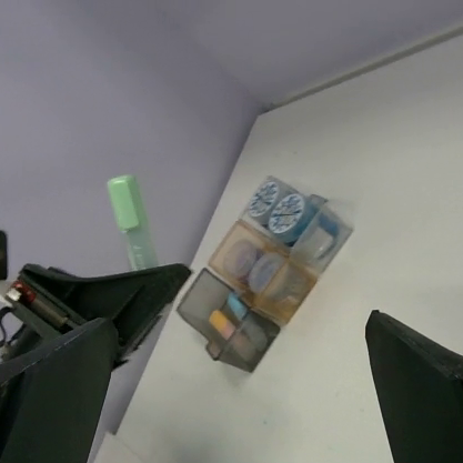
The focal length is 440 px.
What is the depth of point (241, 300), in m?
0.56
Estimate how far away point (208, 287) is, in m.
0.65
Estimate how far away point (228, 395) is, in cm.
58.8
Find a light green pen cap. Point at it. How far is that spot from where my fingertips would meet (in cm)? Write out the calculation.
Where the fingertips would meet: at (240, 326), depth ≈ 14.9 cm
Light green pen cap: at (123, 189), depth ≈ 34.8 cm
Forward = object depth - fingertip depth = 34.8 - 14.9 = 19.9 cm
Right of the fingertips ≈ -9.9 cm
Down from the fingertips ≈ -8.3 cm
Straight-line distance = √(forward² + right² + down²) = √(19.9² + (-9.9)² + (-8.3)²) = 23.7 cm
